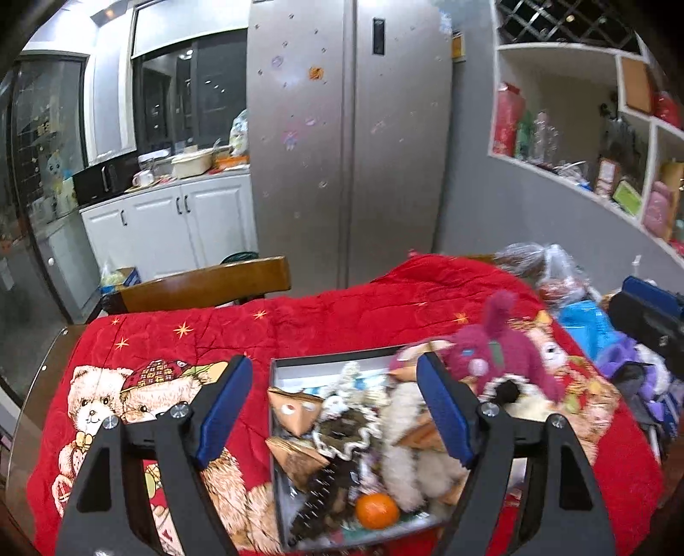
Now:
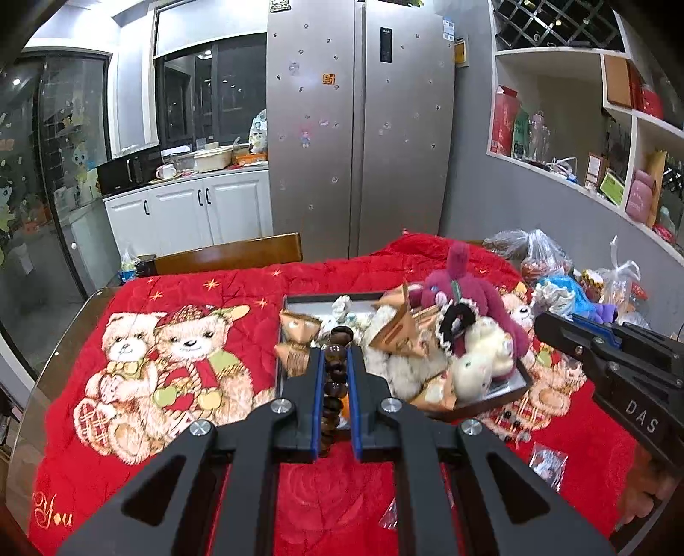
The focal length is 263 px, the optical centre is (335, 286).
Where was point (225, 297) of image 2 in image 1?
[200, 350]
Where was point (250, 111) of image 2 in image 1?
[232, 111]
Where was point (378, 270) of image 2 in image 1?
[384, 305]
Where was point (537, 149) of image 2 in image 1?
[543, 151]
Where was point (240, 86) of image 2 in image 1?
[223, 85]
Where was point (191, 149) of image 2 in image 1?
[170, 153]
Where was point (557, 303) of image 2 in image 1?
moved
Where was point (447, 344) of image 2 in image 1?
hidden
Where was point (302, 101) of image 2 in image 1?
[286, 98]
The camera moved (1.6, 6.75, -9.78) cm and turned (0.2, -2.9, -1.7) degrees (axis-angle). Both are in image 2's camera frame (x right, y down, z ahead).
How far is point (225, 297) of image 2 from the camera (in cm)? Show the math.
Same point in image 1: (200, 350)
Lens distortion: too large to triangulate
Depth by eye ≈ 44.6 cm
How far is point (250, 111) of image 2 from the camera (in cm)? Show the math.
Same point in image 1: (232, 111)
Lens distortion: too large to triangulate
Depth by eye ≈ 158.9 cm
